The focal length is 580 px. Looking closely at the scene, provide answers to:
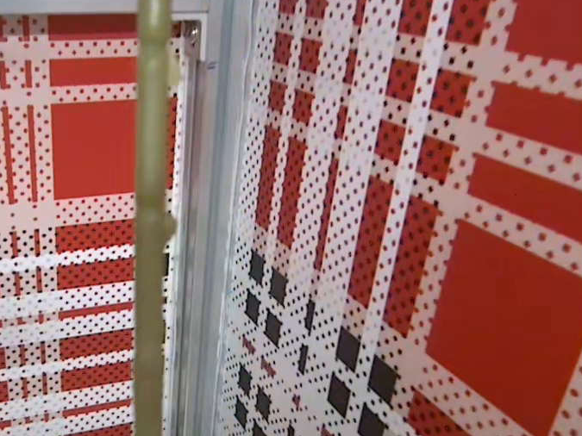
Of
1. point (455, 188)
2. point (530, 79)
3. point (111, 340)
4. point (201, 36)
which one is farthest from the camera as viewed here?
point (111, 340)

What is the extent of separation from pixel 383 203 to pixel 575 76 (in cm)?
11.1

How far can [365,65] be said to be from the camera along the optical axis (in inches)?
13.53

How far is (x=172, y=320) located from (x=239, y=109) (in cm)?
19.2

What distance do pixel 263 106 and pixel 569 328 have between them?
239 mm

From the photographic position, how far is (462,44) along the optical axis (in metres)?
0.294

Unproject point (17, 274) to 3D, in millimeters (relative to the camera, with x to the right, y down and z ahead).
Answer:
(-221, 42, 431)

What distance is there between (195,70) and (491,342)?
10.39 inches

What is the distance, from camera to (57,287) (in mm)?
454

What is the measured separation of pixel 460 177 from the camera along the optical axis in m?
0.301

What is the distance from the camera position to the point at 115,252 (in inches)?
18.58

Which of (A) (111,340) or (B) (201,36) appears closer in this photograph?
(B) (201,36)

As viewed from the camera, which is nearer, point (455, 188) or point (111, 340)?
point (455, 188)

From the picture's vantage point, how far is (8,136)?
38.9 centimetres

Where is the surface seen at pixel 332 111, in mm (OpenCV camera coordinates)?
(19, -59, 371)

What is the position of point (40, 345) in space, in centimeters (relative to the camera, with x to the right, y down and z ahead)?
(-21.7, 10.3, 46.4)

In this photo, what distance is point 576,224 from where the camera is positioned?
0.260 meters

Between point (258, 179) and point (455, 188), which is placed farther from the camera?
point (258, 179)

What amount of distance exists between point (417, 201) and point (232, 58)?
0.181m

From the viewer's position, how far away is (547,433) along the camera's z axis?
0.276 meters

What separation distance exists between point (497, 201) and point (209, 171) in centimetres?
22.8

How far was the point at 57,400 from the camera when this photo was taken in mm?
492

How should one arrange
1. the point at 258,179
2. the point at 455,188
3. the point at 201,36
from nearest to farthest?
the point at 455,188 < the point at 201,36 < the point at 258,179
